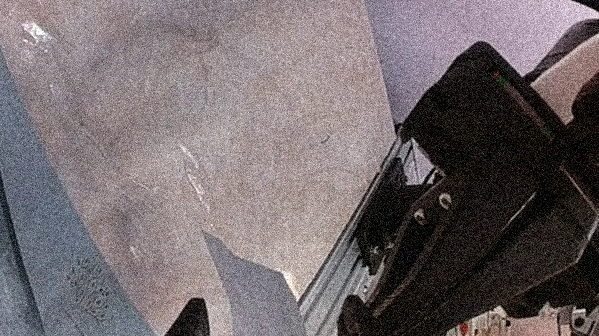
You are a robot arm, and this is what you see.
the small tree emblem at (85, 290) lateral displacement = 7.9 cm left
